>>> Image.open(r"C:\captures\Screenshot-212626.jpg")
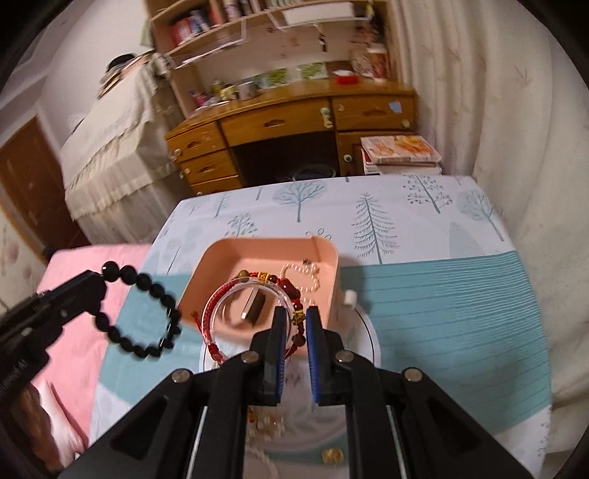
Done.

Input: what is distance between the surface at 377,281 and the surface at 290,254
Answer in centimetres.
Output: about 11.5 centimetres
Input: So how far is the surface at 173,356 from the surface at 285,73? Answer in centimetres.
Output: about 146.2 centimetres
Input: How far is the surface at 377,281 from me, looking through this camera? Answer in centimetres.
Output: about 25.7 centimetres
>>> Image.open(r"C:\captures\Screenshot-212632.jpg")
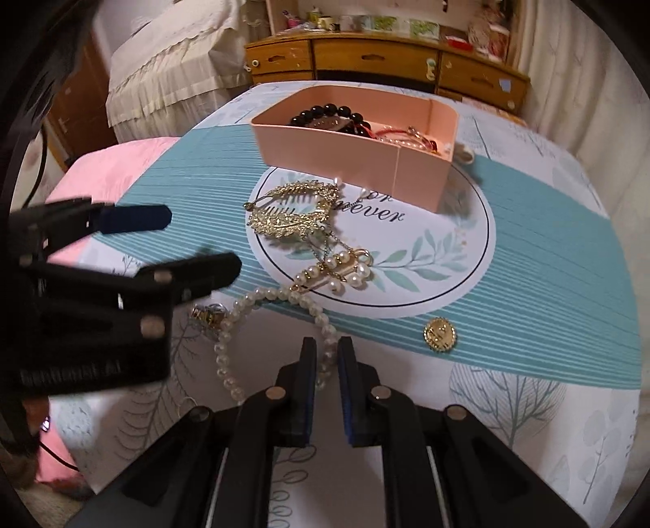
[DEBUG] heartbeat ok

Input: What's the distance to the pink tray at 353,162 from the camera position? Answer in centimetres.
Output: about 17.5 centimetres
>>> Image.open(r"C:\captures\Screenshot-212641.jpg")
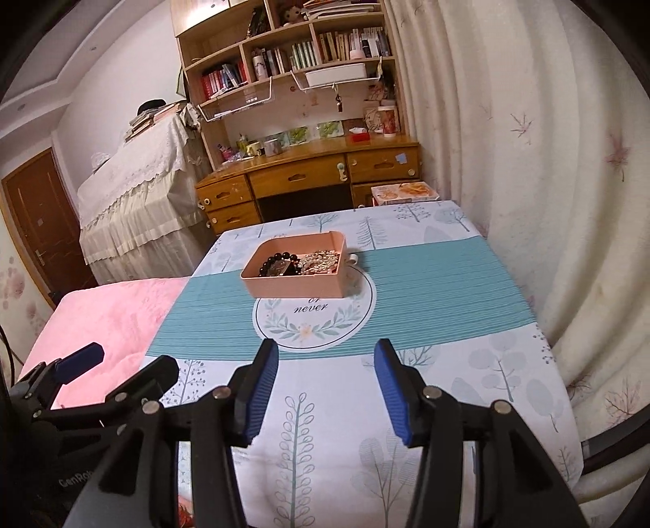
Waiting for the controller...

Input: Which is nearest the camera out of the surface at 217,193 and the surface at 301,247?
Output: the surface at 301,247
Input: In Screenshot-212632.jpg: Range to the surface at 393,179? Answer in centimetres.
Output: about 17.1 centimetres
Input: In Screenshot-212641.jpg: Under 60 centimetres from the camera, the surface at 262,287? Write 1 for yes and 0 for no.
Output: 1
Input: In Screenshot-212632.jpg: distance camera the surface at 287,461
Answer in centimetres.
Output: about 10.3 centimetres
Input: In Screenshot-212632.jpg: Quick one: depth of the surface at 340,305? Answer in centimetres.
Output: about 14.4 centimetres
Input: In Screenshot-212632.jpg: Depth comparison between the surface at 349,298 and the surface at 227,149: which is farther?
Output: the surface at 227,149
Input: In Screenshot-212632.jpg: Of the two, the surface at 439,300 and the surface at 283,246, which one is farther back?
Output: the surface at 283,246
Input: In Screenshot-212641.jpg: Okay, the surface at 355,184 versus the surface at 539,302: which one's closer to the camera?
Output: the surface at 539,302
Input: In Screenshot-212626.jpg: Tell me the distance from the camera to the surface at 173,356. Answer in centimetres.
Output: about 24.7 centimetres
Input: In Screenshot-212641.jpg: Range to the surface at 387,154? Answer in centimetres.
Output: about 101.4 centimetres
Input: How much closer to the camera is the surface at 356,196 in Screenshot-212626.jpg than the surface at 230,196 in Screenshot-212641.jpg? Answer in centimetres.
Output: 85.6 centimetres
